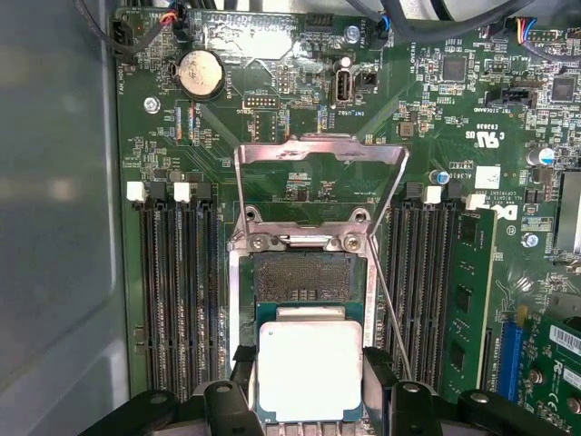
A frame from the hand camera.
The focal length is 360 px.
Query: How far off is the open socket at 304,277 from whoever took this picture? I need it in cm. Roughly is fine.
Result: It's 18cm away.
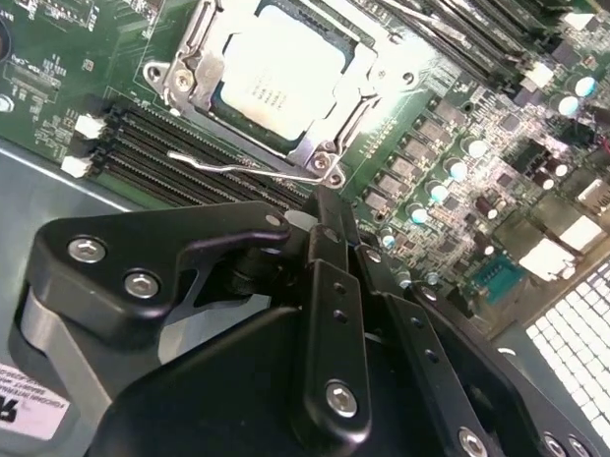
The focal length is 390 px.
Query: How far off is the spot at 425,433 from whoever took this picture? I need it in cm. Roughly is fine.
Result: It's 7cm away.
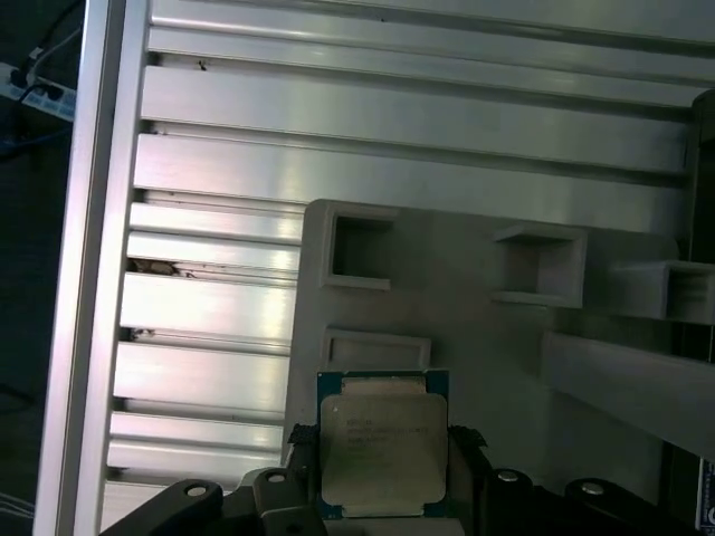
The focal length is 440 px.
Query: How far off is the cpu at 384,448 from whoever took this picture? I need it in cm. Roughly is fine.
Result: It's 14cm away.
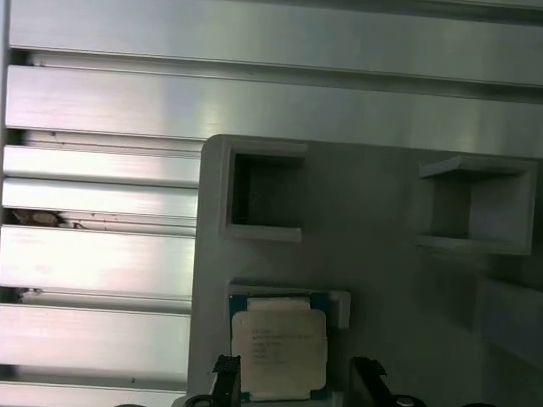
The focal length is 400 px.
Query: How far off is the spot at 279,290 from whoever took this picture? I need it in cm. Roughly is fine.
Result: It's 19cm away.
